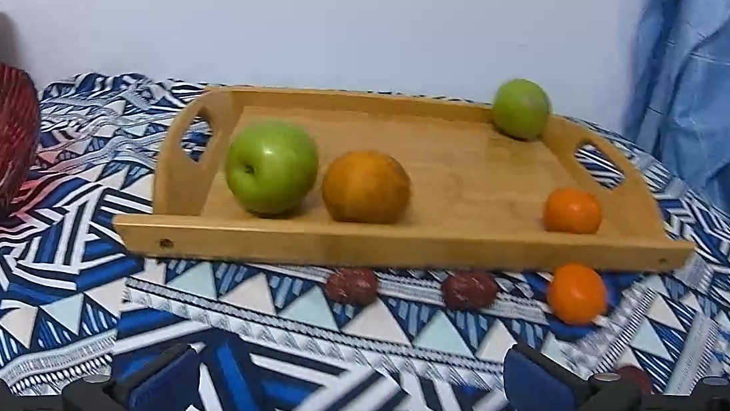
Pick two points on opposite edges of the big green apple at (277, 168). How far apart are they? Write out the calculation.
Physical size: about 5.5 cm
Endpoints: (225, 168), (318, 168)
Size in pixels = 318 - 225 = 93 px
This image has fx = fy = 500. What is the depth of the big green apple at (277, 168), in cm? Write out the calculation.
Distance = focal length * physical size / size in pixels = 500 * 5.5 / 93 = 29.6 cm
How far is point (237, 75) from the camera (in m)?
0.631
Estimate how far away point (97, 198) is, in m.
0.332
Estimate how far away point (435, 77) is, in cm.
65.8
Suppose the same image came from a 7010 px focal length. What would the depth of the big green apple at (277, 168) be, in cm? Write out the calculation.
Distance = focal length * physical size / size in pixels = 7010 * 5.5 / 93 = 414.6 cm
